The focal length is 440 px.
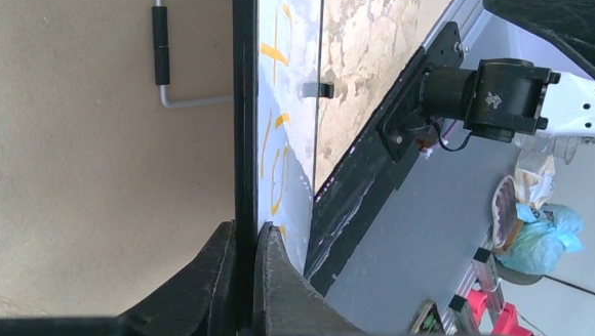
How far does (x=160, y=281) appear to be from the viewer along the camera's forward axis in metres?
0.350

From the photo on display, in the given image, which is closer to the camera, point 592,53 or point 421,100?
point 592,53

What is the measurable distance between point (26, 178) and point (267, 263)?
0.219m

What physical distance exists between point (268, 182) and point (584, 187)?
2.907m

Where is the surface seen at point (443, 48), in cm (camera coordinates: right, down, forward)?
(19.3, -15.9, 59.4)

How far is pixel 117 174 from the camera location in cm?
30.0

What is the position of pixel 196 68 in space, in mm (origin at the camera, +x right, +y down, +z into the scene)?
(-77, -75, 327)

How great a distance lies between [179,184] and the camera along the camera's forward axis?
1.119 ft

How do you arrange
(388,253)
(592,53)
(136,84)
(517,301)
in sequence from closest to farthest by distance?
1. (592,53)
2. (136,84)
3. (388,253)
4. (517,301)

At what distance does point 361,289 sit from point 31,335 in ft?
1.925

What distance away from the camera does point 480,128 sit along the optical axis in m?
0.497

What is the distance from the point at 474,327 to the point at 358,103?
63.3cm

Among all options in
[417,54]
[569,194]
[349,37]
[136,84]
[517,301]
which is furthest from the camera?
[569,194]

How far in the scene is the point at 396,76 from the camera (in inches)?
21.11

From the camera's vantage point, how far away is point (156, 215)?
332mm

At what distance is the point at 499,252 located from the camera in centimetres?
97.0

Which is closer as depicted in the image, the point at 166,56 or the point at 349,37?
the point at 166,56

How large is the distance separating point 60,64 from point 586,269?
2.730 m

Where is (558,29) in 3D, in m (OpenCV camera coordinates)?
(0.072, -0.039, 0.125)

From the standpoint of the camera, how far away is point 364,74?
48.7cm

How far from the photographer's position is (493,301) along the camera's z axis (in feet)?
3.244

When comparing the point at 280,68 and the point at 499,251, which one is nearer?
the point at 280,68

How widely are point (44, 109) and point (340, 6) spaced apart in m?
0.289
